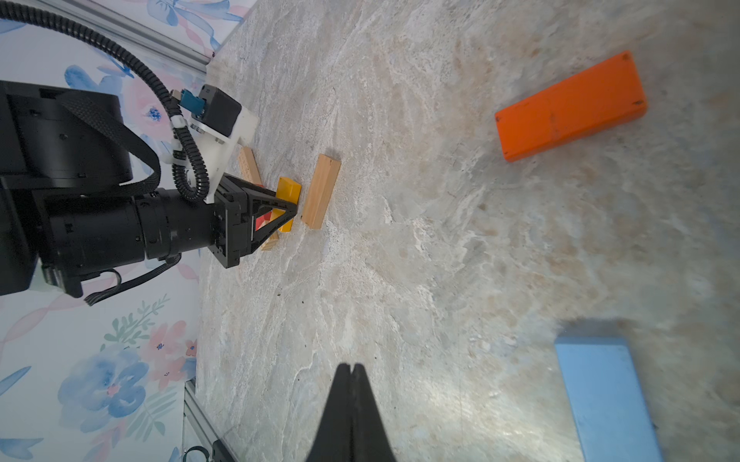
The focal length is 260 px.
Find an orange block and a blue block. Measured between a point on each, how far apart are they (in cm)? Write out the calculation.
Orange block: pixel (569, 106), depth ~ 14.3 cm
Blue block: pixel (605, 399), depth ~ 13.0 cm
Difference across the image ~ 14.4 cm
Depth difference = 14.3 - 13.0 = 1.3 cm
Distance = sqrt(difference across the image**2 + depth difference**2) = sqrt(14.4**2 + 1.3**2) = 14.5 cm
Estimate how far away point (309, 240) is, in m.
0.32
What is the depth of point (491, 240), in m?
0.18
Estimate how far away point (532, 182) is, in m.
0.17
